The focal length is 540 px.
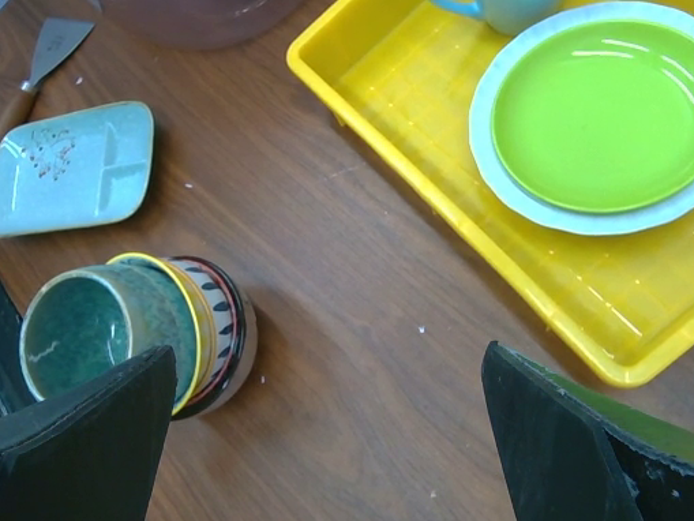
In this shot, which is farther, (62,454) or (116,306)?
(116,306)

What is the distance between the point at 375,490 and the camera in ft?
1.290

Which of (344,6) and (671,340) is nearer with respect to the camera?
(671,340)

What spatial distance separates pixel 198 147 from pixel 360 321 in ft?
0.834

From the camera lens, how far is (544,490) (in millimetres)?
105

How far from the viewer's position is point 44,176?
593 mm

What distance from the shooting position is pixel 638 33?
1.293ft

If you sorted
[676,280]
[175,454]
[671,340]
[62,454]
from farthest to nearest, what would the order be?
1. [175,454]
2. [676,280]
3. [671,340]
4. [62,454]

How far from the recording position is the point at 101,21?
65.3 cm

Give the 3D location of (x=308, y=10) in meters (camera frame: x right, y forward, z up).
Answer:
(-0.039, 0.553, 0.252)

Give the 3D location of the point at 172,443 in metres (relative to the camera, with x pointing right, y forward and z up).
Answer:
(-0.153, 0.456, -0.161)

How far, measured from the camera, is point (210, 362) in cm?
36.1

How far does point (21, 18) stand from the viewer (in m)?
0.709

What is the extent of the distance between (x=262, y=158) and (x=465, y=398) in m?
0.288

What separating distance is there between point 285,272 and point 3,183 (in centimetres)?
36.6

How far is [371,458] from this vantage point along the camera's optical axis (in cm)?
40.1

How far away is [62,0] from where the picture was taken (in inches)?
27.20

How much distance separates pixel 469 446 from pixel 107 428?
328 mm

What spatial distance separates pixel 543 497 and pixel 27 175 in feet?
2.141

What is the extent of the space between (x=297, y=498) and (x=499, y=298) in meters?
0.220

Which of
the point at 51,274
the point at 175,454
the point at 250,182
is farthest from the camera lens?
the point at 51,274

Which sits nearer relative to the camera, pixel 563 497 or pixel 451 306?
pixel 563 497

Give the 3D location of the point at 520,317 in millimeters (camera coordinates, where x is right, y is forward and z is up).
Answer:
(128, 399, -42)
